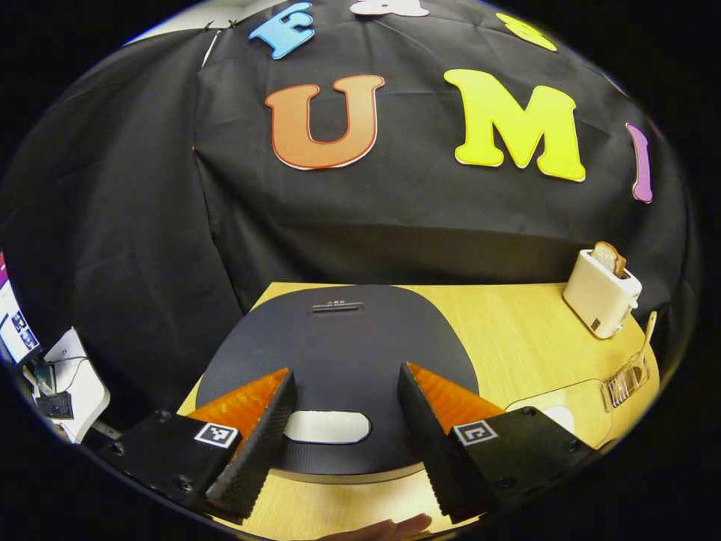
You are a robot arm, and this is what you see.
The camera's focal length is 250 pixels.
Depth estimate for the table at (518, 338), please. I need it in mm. 390
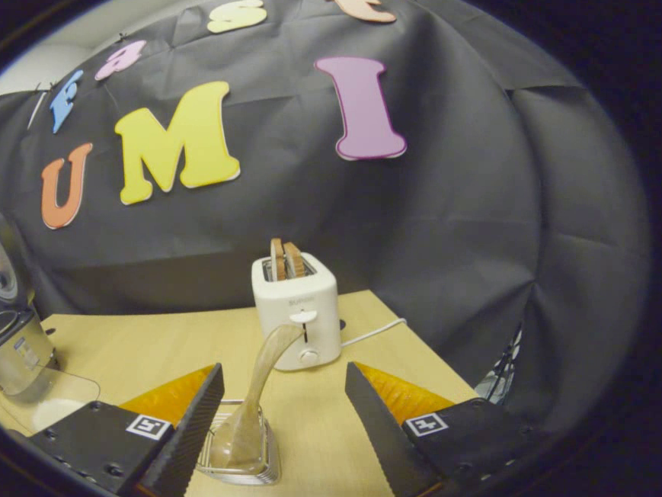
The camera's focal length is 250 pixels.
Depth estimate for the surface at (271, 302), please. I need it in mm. 302
